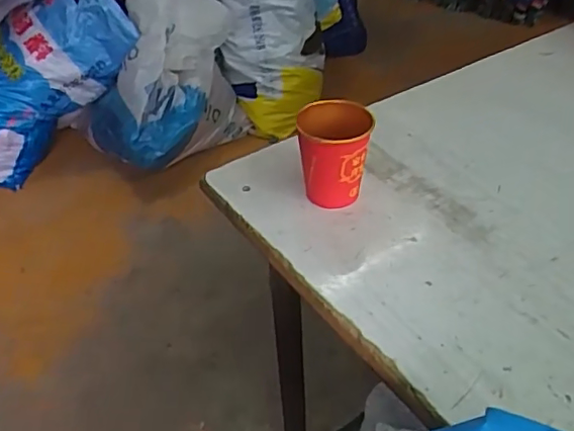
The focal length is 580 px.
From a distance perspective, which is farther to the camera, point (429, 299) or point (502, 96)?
point (502, 96)

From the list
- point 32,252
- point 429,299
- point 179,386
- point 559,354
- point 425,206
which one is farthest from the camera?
point 32,252

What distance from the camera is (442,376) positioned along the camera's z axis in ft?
1.353

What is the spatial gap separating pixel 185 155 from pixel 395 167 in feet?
4.259

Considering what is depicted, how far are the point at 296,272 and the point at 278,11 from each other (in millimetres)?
1484

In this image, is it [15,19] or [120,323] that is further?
[15,19]

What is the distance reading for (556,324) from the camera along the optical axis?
445mm

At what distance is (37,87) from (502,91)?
4.595 ft

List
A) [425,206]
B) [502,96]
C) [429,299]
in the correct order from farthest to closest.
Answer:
[502,96]
[425,206]
[429,299]

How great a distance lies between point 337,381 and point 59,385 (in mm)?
633

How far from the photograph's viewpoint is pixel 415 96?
2.333ft

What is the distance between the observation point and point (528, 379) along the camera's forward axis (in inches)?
16.06

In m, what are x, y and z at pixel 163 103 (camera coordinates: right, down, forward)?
(-0.360, -0.325, 1.678)

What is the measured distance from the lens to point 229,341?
4.373ft

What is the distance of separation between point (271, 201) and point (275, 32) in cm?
137.8

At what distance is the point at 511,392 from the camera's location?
1.320 feet

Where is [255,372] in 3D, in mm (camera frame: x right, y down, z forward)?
(-70, 347, 1275)

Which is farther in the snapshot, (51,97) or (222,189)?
(51,97)

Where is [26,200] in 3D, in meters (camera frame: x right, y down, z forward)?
(-0.819, -0.046, 1.816)

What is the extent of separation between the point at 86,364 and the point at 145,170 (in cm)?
68.7

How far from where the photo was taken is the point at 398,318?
1.508 feet

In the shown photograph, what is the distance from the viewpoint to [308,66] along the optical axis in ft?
6.245

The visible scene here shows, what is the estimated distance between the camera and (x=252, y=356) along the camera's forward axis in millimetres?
1300
